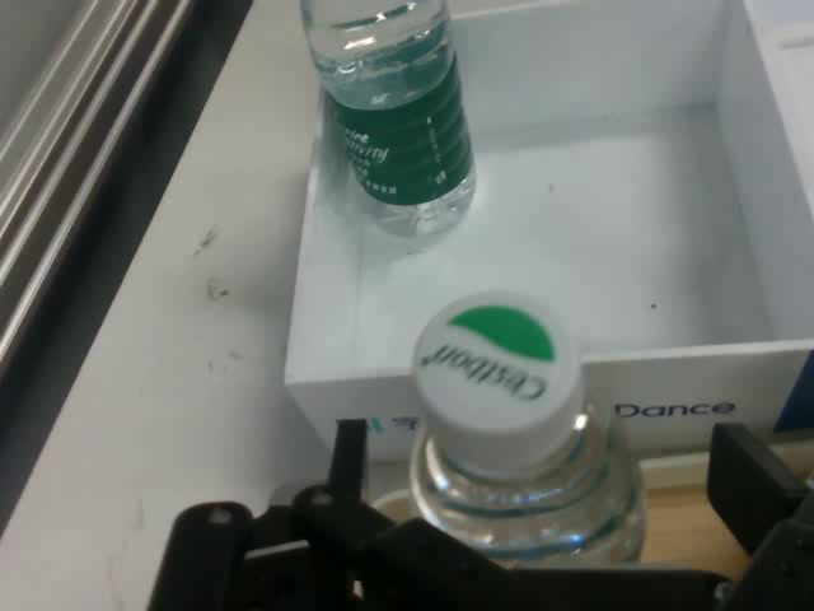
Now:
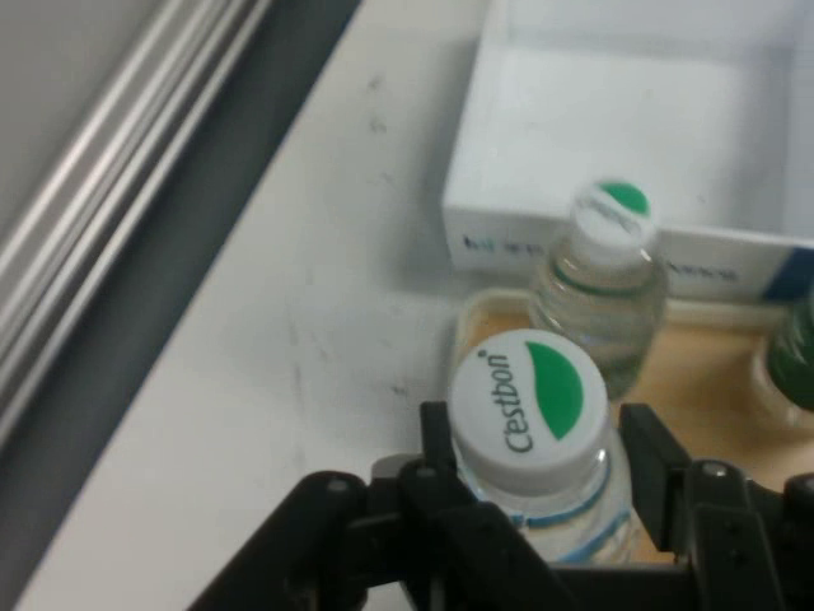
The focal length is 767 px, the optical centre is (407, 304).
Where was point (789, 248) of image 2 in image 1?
[804, 356]
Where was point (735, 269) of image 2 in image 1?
[731, 398]
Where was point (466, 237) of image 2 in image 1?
[337, 418]
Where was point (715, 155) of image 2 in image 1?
[655, 247]
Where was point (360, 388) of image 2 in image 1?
out of view
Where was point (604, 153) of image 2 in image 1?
[512, 270]
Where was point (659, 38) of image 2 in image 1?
[549, 123]
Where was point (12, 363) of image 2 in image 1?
out of view
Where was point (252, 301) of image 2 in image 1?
[54, 573]
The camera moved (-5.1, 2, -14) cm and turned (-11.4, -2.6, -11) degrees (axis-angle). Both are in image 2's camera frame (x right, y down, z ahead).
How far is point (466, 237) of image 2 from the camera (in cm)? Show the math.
Match in image 1: (337, 418)
Lens distortion: small
With the camera's turn undone = (337, 418) rotated by (11.4, 2.6, 11) degrees = (367, 253)
Shift in x = 367 − 466 = -99 px
Pixels from centre = 367 − 407 = -40 px
Depth = (focal length × move right − pixels from centre × move ahead) / shift = (767 × (-5.1) − (-40) × (-14)) / (-99) = (-3911.7 − 560) / (-99) = -4471.7 / (-99) = 45.2 cm
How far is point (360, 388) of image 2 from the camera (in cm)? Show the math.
Match in image 1: out of view, so can't triangulate
Estimated depth ≈ 46.3 cm
